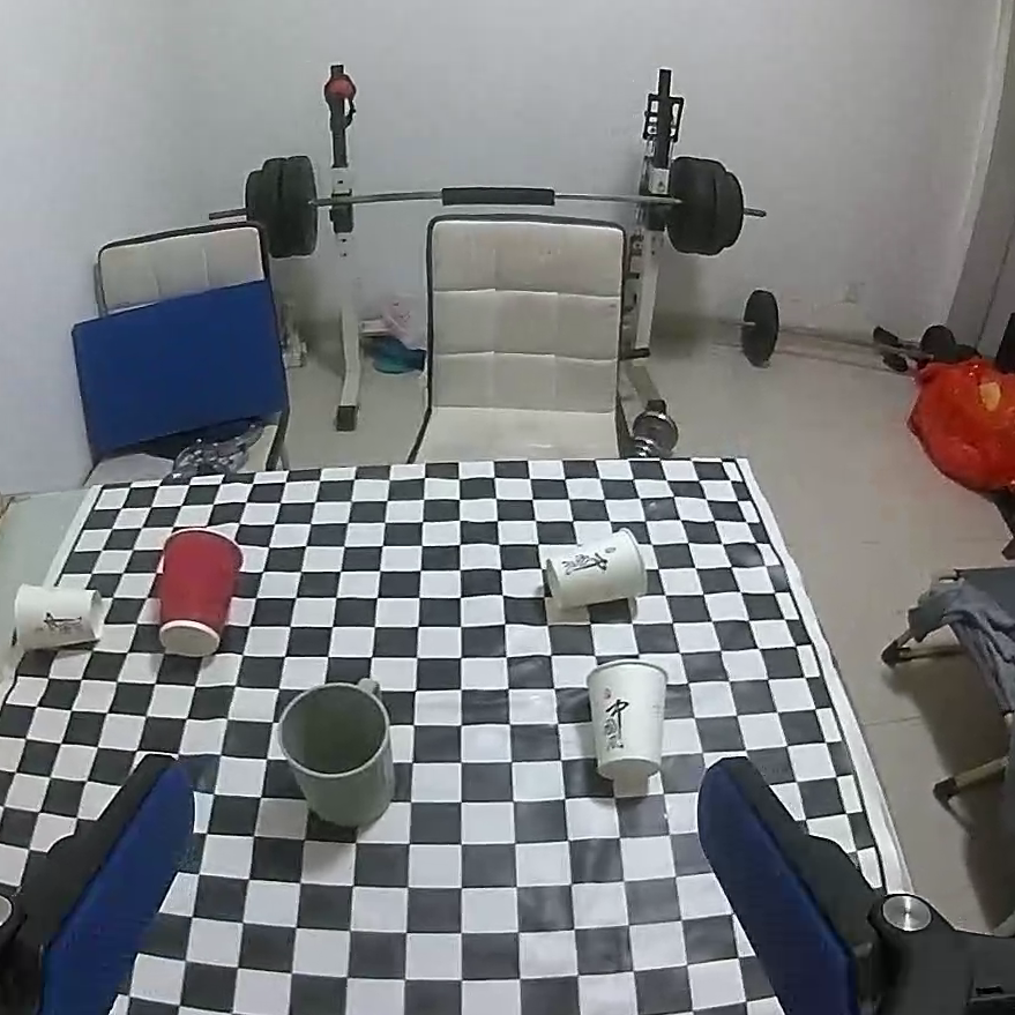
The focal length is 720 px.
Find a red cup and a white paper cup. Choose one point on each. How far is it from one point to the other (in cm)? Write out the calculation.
Red cup: pixel (202, 560), depth ≈ 70.3 cm
White paper cup: pixel (625, 691), depth ≈ 59.5 cm
Offset in the image plane ≈ 41.9 cm
Depth offset = 70.3 - 59.5 = 10.8 cm
Straight-line distance = √(offset in the image plane² + depth offset²) = √(41.9² + 10.8²) = 43.3 cm
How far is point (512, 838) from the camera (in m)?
0.568
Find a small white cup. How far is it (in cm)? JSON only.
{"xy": [47, 617], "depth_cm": 67.4}
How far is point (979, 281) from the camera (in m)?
2.346
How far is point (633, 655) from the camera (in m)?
0.699
